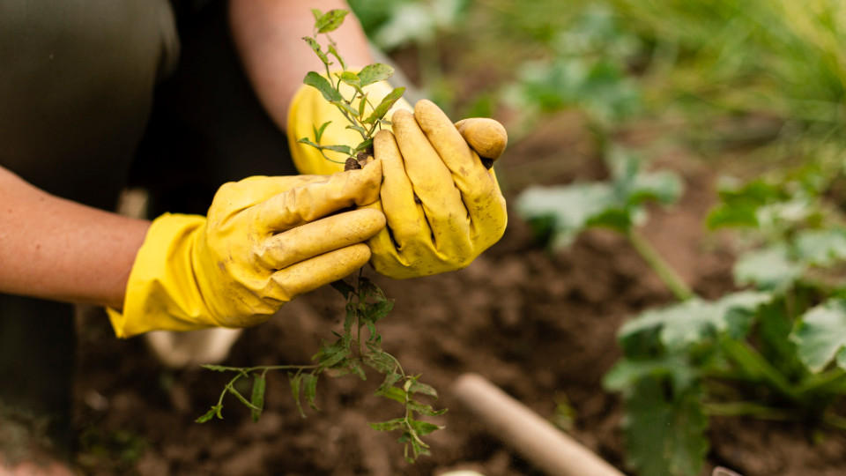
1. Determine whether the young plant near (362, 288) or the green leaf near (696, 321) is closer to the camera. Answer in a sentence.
From the camera's viewpoint, the closer of the young plant near (362, 288) and the green leaf near (696, 321) is the young plant.
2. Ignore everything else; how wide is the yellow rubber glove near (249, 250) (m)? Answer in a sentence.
The width across the yellow rubber glove near (249, 250) works out to 0.097 m.
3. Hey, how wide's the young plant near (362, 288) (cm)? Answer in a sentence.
The real width of the young plant near (362, 288) is roughly 13.2 cm.
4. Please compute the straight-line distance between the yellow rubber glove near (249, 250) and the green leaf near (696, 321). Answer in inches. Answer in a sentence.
distance from the yellow rubber glove near (249, 250) to the green leaf near (696, 321) is roughly 15.9 in
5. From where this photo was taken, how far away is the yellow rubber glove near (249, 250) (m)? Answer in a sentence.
The yellow rubber glove near (249, 250) lies at roughly 0.652 m from the camera.
